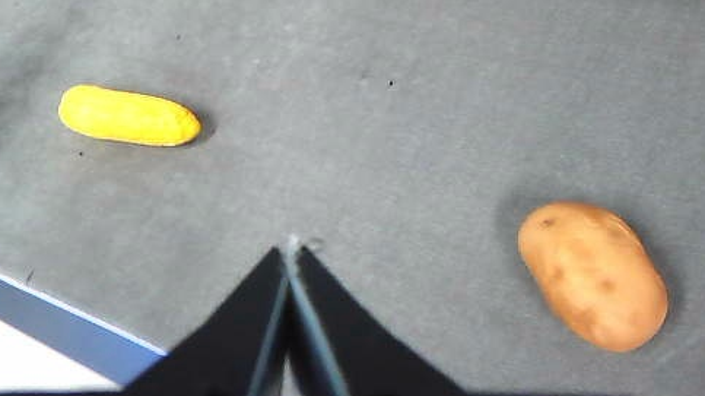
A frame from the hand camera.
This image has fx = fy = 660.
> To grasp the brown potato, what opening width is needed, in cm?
6.1 cm
